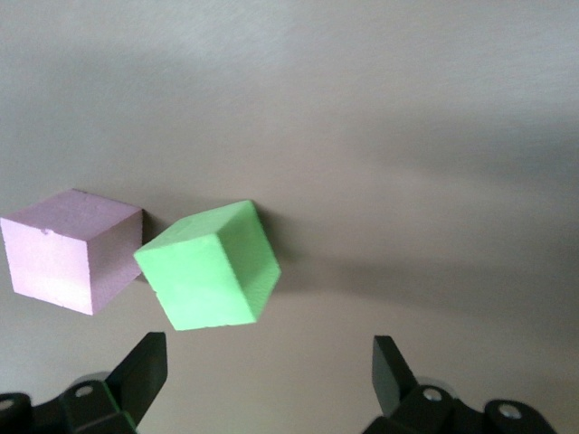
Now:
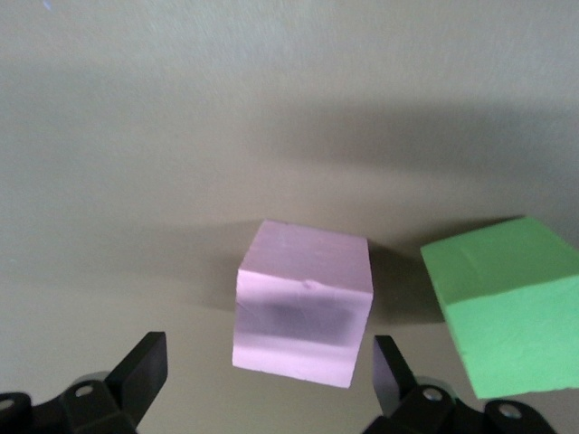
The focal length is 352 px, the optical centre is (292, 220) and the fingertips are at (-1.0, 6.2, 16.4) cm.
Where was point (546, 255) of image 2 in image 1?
[217, 223]
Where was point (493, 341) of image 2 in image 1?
[170, 284]
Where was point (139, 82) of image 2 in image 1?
out of view
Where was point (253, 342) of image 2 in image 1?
[23, 275]
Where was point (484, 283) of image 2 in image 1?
[167, 240]
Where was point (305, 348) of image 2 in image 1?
[56, 281]
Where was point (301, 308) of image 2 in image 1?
[44, 249]
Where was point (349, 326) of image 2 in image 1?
[78, 266]
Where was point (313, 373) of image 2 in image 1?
[67, 302]
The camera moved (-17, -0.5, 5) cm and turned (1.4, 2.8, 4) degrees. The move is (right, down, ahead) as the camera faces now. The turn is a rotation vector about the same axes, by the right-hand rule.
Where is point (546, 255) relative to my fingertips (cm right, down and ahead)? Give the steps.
In image 1: (217, 223)
Lens distortion: small
With the camera's turn undone = (217, 223) rotated by (-1.4, -2.8, -4) degrees = (199, 238)
Shift in x = 199 - 546 = -347 px
Pixels from centre = 199 - 292 = -93 px
Depth = (focal length × move right - pixels from centre × move ahead) / shift = (352 × (-17) - (-93) × 5) / (-347) = (-5984 - (-465)) / (-347) = -5519 / (-347) = 15.9 cm
Right of the camera = (x - centre x) × depth / focal length = (546 - 292) × 15.9 / 352 = 11.5 cm
Down from the camera = (y - centre y) × depth / focal length = (255 - 220) × 15.9 / 352 = 1.6 cm
From the fingertips = (right, down, depth) - fingertips = (11.5, 1.6, 15.9) - (-1.0, 6.2, 16.4) = (12.5, -4.6, -0.5) cm
Between the fingers? no
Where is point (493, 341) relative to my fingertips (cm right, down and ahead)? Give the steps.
In image 1: (170, 284)
Lens distortion: small
With the camera's turn undone = (170, 284) rotated by (-1.4, -2.8, -4) degrees = (155, 303)
Shift in x = 155 - 493 = -338 px
Pixels from centre = 155 - 292 = -137 px
Depth = (focal length × move right - pixels from centre × move ahead) / shift = (352 × (-17) - (-137) × 5) / (-338) = (-5984 - (-685)) / (-338) = -5299 / (-338) = 15.7 cm
Right of the camera = (x - centre x) × depth / focal length = (493 - 292) × 15.7 / 352 = 9.0 cm
Down from the camera = (y - centre y) × depth / focal length = (341 - 220) × 15.7 / 352 = 5.4 cm
From the fingertips = (right, down, depth) - fingertips = (9.0, 5.4, 15.7) - (-1.0, 6.2, 16.4) = (10.0, -0.8, -0.7) cm
Between the fingers? no
